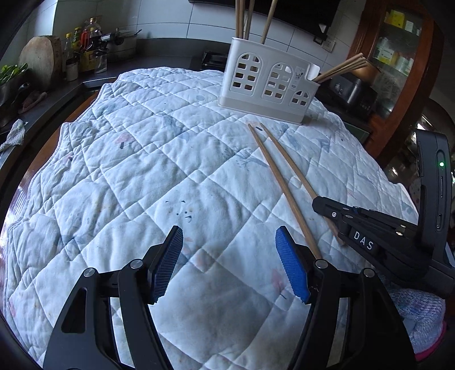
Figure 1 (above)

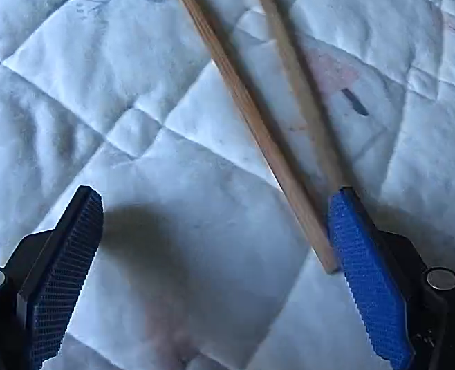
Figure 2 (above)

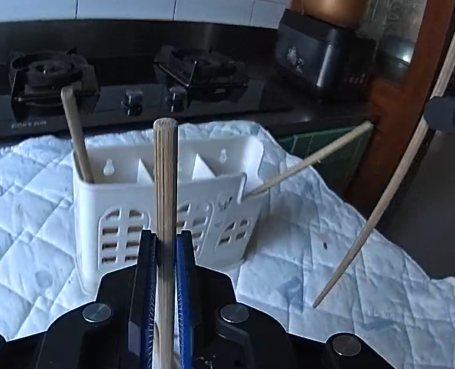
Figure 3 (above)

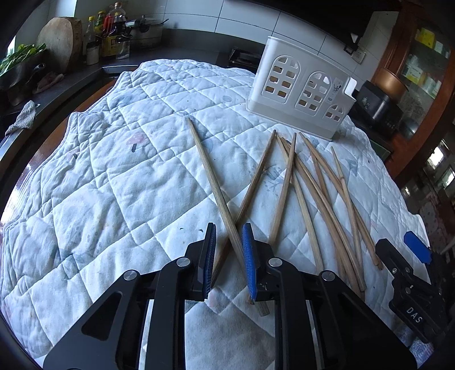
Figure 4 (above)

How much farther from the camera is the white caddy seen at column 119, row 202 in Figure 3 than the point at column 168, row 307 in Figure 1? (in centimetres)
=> 18.3
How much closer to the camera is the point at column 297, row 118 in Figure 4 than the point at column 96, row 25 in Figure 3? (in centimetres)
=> 65.7
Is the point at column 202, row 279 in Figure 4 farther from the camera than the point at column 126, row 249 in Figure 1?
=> nope
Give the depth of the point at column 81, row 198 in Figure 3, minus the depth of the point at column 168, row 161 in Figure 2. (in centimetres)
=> 12.8
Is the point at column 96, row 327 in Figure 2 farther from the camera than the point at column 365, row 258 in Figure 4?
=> nope
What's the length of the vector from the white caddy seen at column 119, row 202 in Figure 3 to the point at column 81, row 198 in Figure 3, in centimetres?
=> 3.1
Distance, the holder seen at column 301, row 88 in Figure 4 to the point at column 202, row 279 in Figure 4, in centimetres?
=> 29.2
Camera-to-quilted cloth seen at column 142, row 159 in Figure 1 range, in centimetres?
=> 18.6
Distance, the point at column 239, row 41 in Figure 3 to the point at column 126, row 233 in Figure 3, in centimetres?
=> 112.2
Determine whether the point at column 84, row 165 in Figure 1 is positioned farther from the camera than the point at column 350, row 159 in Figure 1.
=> nope
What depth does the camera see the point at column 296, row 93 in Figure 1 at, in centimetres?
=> 29.8
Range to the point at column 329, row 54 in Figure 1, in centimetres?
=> 87.4
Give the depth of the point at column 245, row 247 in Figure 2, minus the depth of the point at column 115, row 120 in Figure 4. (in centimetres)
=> -6.9
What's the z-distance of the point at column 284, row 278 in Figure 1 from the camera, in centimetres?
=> 13.2
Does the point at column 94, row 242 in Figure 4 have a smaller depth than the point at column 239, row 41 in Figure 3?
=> yep
